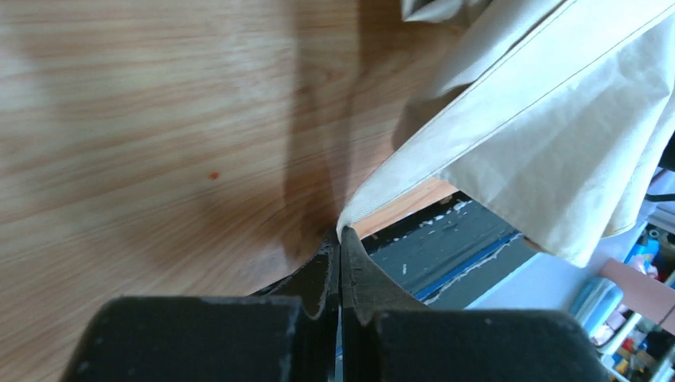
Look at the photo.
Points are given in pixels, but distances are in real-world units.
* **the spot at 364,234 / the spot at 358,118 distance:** 61 millimetres
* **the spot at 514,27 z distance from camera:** 91 millimetres
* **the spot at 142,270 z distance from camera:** 108 millimetres
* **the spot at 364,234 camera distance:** 167 millimetres
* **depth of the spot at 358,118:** 130 millimetres
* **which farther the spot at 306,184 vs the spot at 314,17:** the spot at 306,184
